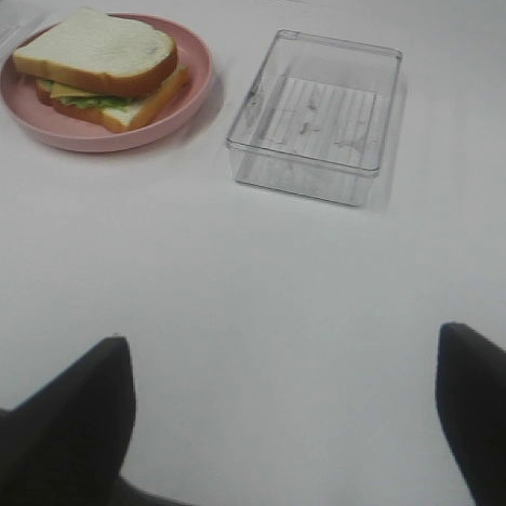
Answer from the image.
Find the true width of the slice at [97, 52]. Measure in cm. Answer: 12.9
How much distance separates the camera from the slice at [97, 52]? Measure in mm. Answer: 503
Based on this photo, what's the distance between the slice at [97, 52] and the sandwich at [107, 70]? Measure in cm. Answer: 3.2
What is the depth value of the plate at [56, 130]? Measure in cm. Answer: 50.7
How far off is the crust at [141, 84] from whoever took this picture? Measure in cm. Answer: 49.3
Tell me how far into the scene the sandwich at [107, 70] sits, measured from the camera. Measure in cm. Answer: 48.5
